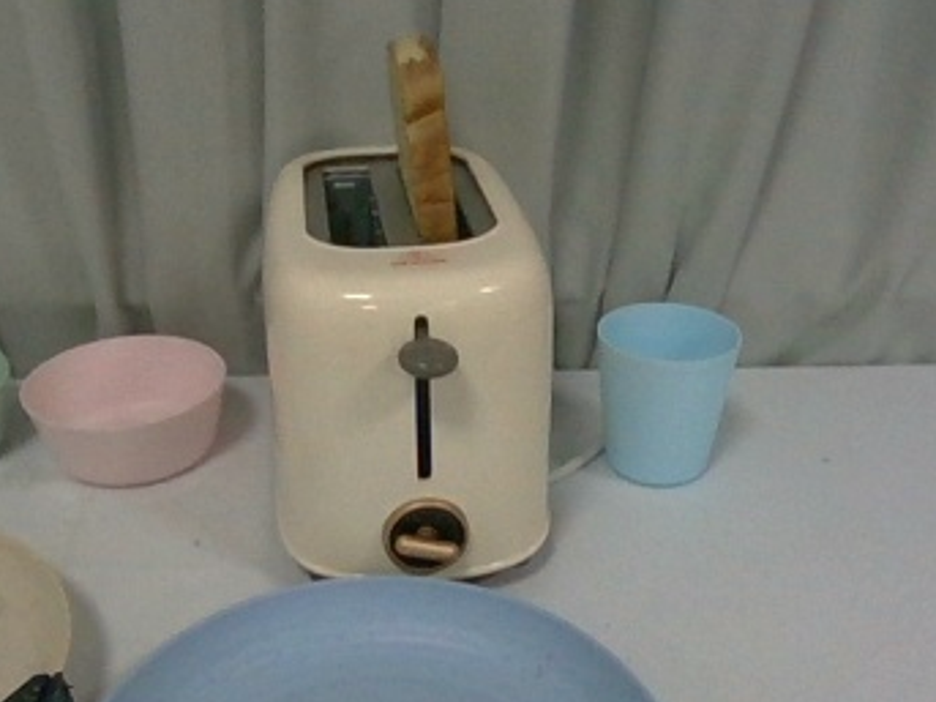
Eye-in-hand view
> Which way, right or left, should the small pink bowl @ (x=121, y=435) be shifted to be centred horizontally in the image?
Right.
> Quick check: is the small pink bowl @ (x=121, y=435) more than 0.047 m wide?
Yes.
